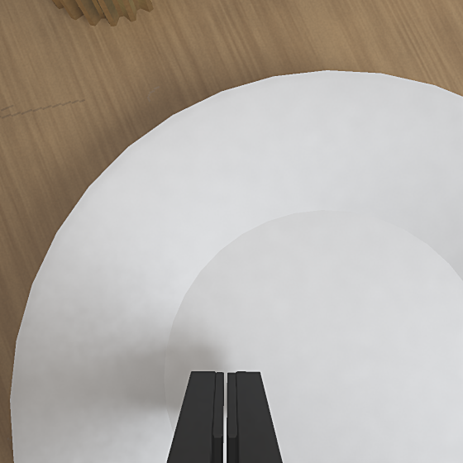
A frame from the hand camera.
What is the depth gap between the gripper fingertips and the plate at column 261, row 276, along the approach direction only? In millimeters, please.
It's 21 mm.

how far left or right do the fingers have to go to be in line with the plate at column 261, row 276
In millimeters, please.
From here, 12 mm to the right.

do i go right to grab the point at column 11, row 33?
no

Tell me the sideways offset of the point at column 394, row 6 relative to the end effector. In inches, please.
Probably 2.4 in to the right.

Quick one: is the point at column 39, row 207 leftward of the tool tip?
yes

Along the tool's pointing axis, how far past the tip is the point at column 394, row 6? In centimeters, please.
I'd say 5.4 cm.

